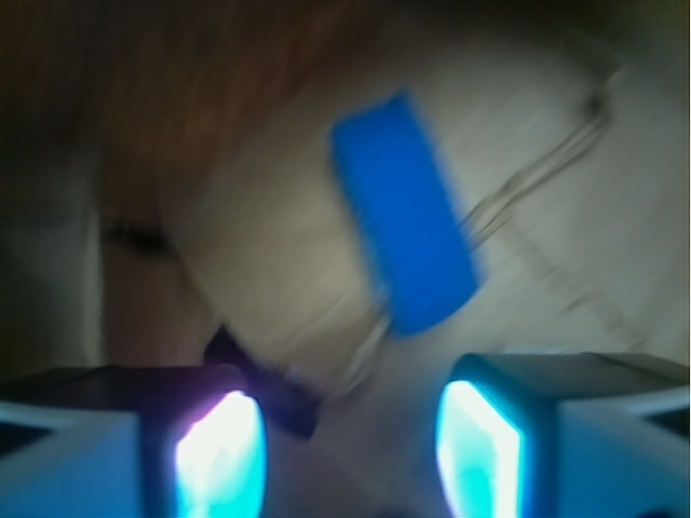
What's the z-distance of the spot at column 279, row 230 from the camera?
Answer: Roughly 5.2 inches from the viewpoint.
Distance of the spot at column 461, row 334 from the lens?
Answer: Somewhere near 4.6 inches.
How far into the scene is the spot at column 402, row 19, counting from the camera?
Answer: That's 5.1 inches.
The spot at column 649, row 56 is how far from the camera?
Answer: The spot at column 649, row 56 sits about 4.2 inches away.
what depth is the spot at column 565, row 225 at
Answer: I'd estimate 4.5 inches.
What depth would a depth sensor at the camera report for the spot at column 523, row 173?
Answer: 4.6 inches from the camera.
The spot at column 532, row 100 is how far from the camera?
Answer: About 4.6 inches.
